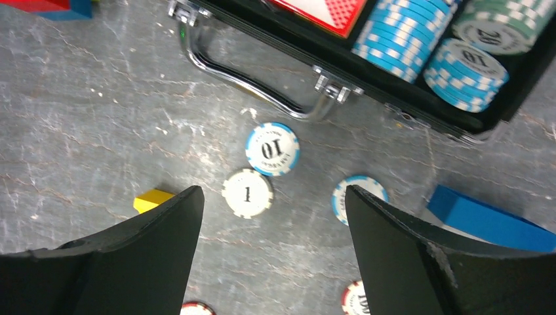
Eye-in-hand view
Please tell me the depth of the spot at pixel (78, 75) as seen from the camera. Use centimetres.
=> Depth: 22.4 cm.
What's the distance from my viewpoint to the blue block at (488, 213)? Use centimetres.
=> Roughly 17.0 cm from the viewpoint.
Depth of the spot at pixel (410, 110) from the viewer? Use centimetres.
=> About 16.2 cm from the camera.
